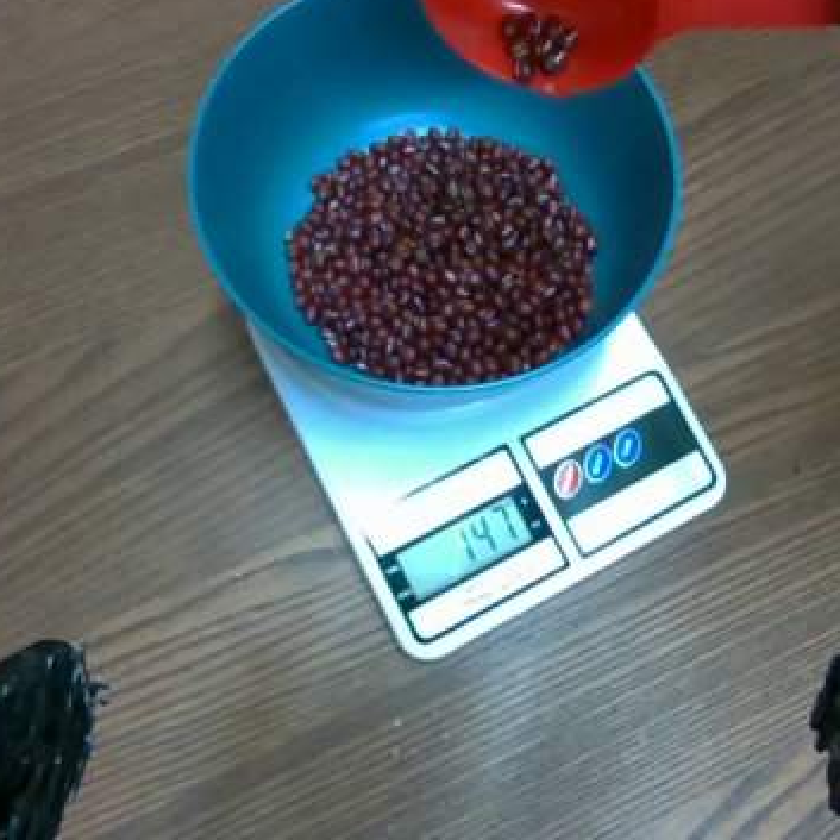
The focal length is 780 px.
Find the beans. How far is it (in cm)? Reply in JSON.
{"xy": [443, 258], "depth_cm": 31.3}
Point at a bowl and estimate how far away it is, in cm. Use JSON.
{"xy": [239, 127], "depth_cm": 28.5}
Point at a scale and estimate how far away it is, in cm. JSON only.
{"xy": [420, 469], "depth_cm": 31.7}
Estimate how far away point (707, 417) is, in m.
0.352
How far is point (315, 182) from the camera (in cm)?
32.6
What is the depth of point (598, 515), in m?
0.320
